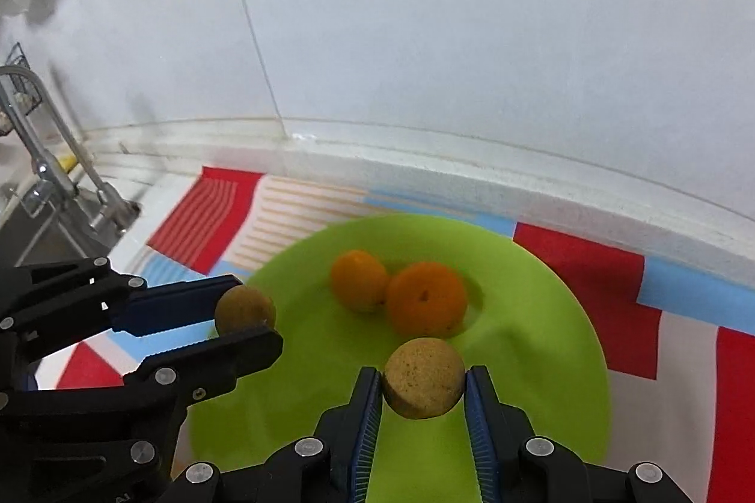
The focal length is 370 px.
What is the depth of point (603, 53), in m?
0.14
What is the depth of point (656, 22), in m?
0.11
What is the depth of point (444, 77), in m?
0.18
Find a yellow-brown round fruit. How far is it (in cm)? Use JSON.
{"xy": [425, 369], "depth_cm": 11.0}
